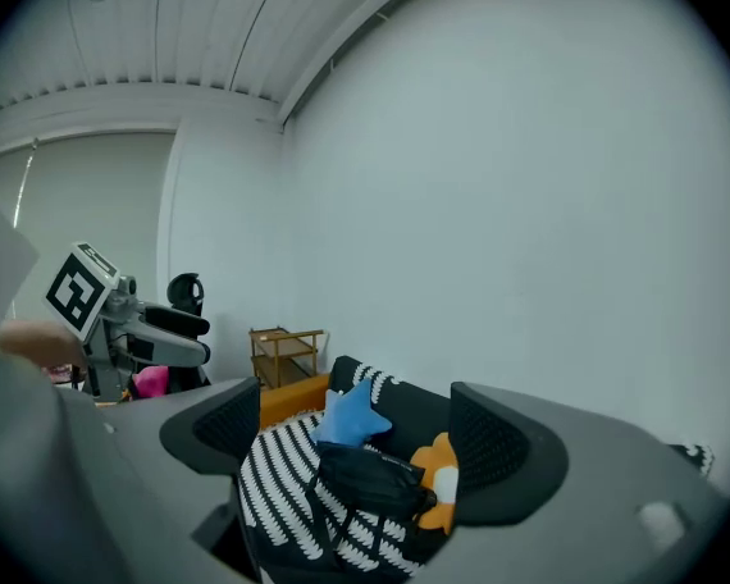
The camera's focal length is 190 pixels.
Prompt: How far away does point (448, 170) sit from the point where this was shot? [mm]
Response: 548 millimeters or so.

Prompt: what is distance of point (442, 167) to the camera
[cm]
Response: That's 56.1 centimeters.

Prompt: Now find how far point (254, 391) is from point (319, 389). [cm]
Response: Straight line: 99.6 centimeters.

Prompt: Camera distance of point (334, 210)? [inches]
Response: 40.5 inches, roughly.

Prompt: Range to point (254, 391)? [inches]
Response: It's 2.9 inches away.

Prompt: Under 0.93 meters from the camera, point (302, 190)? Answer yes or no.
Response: No.

